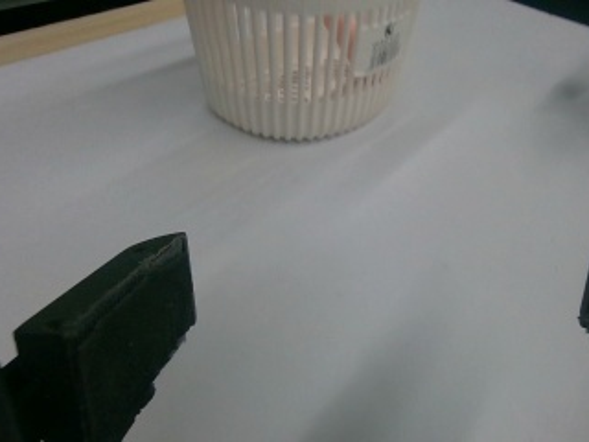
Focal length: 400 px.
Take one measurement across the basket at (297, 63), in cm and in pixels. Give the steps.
Physical size ≈ 12.5 cm
Edge pixels: (201, 70), (396, 70)
Size in pixels = 396 - 201 = 195 px
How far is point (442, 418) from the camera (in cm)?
16.1
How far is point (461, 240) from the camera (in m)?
0.227
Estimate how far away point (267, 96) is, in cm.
23.8
